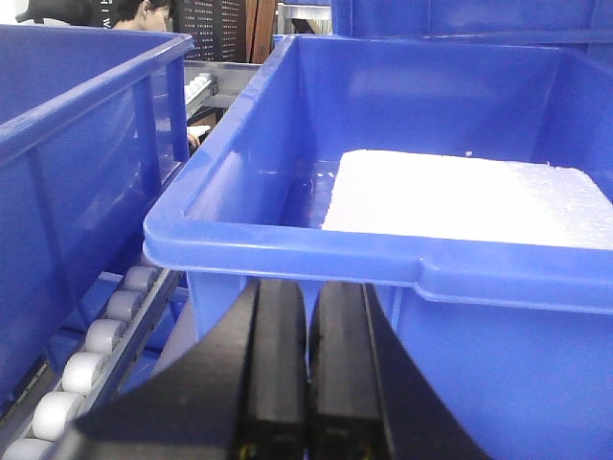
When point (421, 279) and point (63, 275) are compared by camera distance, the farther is point (63, 275).
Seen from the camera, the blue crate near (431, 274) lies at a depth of 0.169 metres.
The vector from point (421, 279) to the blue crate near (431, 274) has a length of 0.004 metres.
